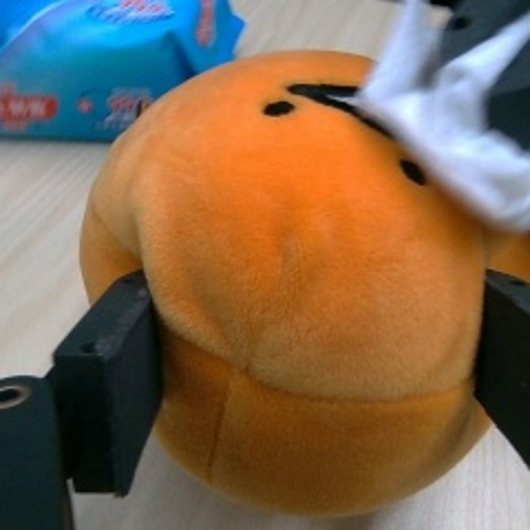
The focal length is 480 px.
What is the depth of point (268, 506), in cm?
8.8
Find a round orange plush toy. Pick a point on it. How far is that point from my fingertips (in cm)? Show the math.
Where the fingertips would meet: at (314, 297), depth ≈ 11.4 cm
Round orange plush toy: at (310, 257), depth ≈ 7.4 cm
Forward = object depth − fingertip depth = 7.4 − 11.4 = -4.0 cm
Right of the fingertips ≈ -0.4 cm
Down from the fingertips ≈ -0.9 cm
Straight-line distance = √(forward² + right² + down²) = √((-4.0)² + (-0.4)² + (-0.9)²) = 4.1 cm
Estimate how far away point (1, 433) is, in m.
0.056
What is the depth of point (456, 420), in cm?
8.5
